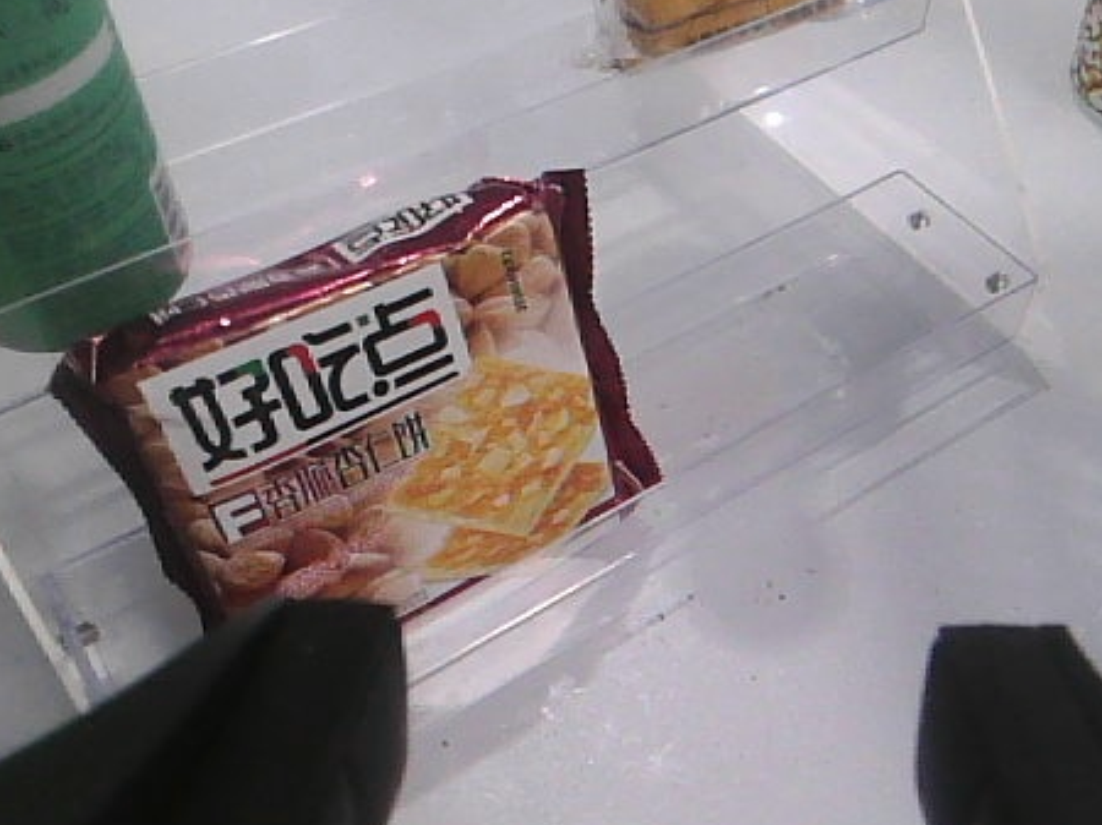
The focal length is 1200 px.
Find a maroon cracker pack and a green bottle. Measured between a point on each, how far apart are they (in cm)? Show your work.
Maroon cracker pack: pixel (378, 419), depth ≈ 32.6 cm
Green bottle: pixel (30, 170), depth ≈ 28.1 cm
Gap in the image plane ≈ 9.0 cm
Depth gap = 32.6 − 28.1 = 4.5 cm
Total distance = √(gap in the image plane² + depth gap²) = √(9.0² + 4.5²) = 10.1 cm
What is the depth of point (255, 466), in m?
0.310
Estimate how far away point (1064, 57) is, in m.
0.608
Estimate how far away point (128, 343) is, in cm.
29.3
